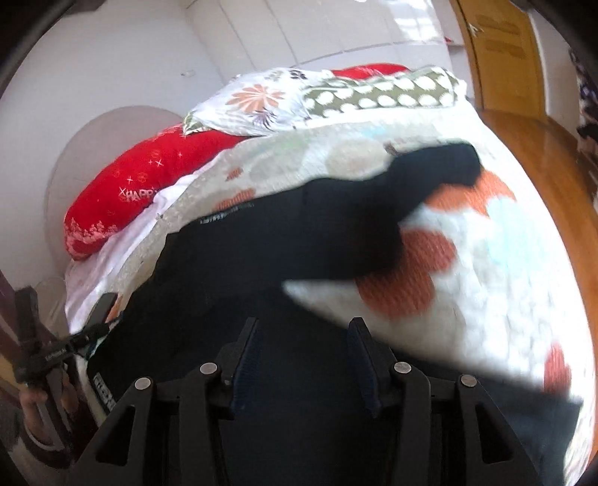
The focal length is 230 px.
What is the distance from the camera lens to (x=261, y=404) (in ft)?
0.45

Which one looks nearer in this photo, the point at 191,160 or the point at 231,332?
the point at 231,332

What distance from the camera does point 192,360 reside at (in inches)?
7.07

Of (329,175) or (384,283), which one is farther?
(329,175)

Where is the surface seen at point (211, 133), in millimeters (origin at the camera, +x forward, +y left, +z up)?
(635, 294, 435)

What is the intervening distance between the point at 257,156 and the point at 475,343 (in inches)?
19.87

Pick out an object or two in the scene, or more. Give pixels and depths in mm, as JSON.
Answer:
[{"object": "pants", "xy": [261, 254], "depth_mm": 233}]

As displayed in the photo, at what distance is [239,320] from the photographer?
0.19 m

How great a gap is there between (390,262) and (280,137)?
490mm

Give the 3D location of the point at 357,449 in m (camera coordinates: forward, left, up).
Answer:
(0.100, -0.033, -0.109)

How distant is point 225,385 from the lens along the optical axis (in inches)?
2.71

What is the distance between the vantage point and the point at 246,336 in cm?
9.7

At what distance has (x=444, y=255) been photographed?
16.0 centimetres

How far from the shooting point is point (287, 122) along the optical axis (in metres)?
0.57

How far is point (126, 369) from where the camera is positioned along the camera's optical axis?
19.3cm

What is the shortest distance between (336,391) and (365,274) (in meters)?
0.09

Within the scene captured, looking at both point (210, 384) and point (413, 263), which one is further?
point (413, 263)

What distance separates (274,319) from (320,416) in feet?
0.28
